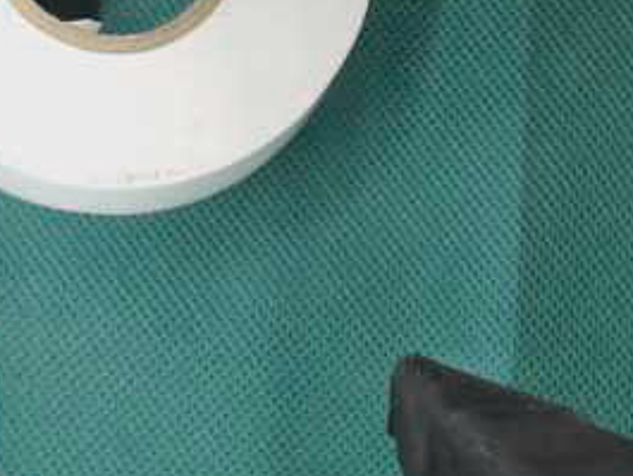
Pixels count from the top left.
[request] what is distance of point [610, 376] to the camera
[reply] approximately 23.9 cm
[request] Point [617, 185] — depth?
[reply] approximately 24.5 cm
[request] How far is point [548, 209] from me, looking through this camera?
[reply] approximately 24.3 cm
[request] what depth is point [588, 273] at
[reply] approximately 24.2 cm
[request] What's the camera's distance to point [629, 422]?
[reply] approximately 23.8 cm
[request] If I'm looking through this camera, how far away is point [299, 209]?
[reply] approximately 23.7 cm
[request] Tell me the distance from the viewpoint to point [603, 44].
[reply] approximately 24.9 cm
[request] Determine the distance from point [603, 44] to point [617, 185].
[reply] approximately 2.3 cm
